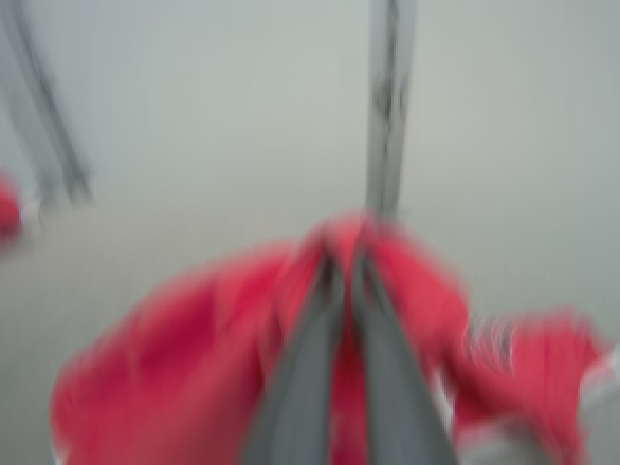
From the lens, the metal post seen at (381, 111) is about 24.6 in away.
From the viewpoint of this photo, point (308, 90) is 26.4 in away.
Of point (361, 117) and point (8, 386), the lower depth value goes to point (8, 386).
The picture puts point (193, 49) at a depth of 29.4 in.
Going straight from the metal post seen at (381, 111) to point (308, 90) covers 6.4 in.
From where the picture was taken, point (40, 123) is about 39.5 in away.
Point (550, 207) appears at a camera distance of 21.6 in.
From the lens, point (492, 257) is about 13.5 in away.
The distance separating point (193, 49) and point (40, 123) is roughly 24.0 in.
